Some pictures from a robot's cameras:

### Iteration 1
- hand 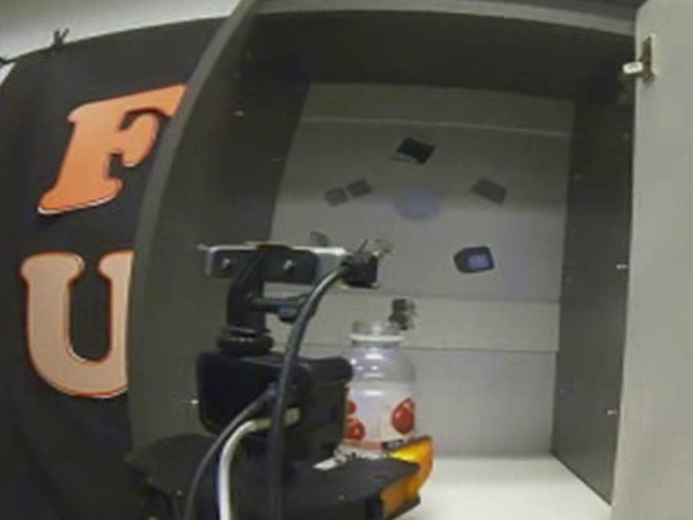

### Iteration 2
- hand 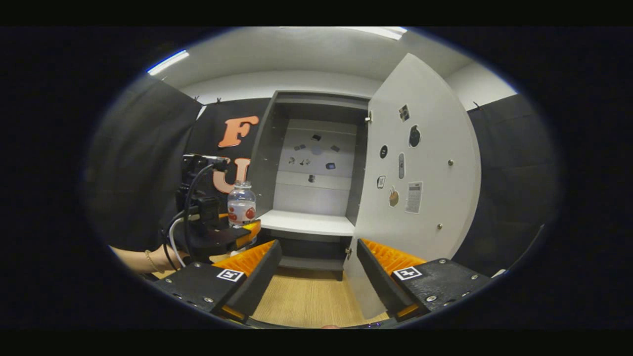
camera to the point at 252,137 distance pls I'd say 410 millimeters.
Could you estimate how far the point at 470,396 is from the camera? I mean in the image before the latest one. Approximately 268 millimeters.
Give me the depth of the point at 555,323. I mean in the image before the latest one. I'd say 266 millimeters.
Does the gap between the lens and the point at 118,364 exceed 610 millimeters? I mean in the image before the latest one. no
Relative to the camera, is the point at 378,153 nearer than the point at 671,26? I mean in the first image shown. no
